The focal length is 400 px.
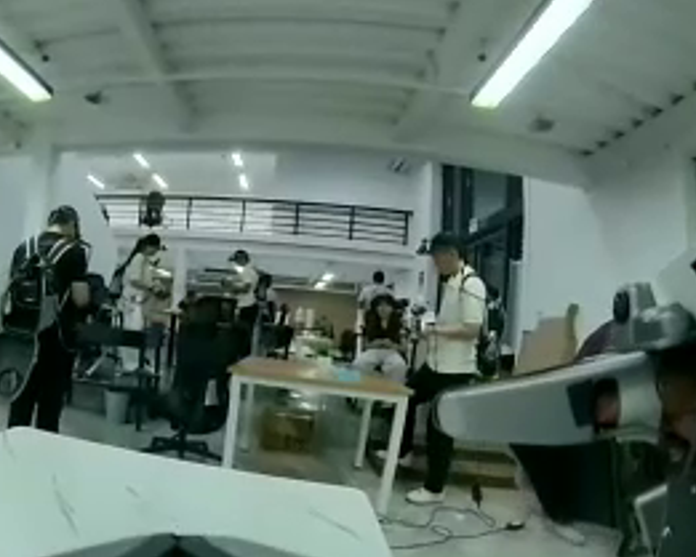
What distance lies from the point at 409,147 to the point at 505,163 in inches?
36.92

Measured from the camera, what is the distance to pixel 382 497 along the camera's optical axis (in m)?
2.18

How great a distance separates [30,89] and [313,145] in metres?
2.41

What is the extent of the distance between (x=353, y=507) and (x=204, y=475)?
0.833 ft

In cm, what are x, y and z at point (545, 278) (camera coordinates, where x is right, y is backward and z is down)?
(232.2, -500.8, -3.7)

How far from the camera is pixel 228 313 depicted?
2314 millimetres

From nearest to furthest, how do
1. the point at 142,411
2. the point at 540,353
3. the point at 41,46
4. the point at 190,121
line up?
the point at 41,46, the point at 142,411, the point at 190,121, the point at 540,353

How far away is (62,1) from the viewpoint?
6.114 feet

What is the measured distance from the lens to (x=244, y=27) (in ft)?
8.07

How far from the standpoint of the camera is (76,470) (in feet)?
1.59

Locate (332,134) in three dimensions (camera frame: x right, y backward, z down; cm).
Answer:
(-9.5, -368.8, -128.1)

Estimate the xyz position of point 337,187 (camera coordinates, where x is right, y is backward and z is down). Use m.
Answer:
(-0.113, -5.637, -1.216)

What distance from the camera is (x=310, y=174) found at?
18.188 feet

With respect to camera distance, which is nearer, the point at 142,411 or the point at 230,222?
the point at 142,411

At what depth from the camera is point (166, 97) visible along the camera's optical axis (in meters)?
2.89

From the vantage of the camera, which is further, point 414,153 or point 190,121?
point 414,153

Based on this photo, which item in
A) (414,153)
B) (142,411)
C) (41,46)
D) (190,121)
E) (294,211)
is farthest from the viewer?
(294,211)

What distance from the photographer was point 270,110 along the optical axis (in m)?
3.59

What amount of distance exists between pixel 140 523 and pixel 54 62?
343.8 cm

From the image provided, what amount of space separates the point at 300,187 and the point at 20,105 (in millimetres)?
3546

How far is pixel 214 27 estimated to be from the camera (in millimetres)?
2427

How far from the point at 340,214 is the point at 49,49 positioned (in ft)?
13.01
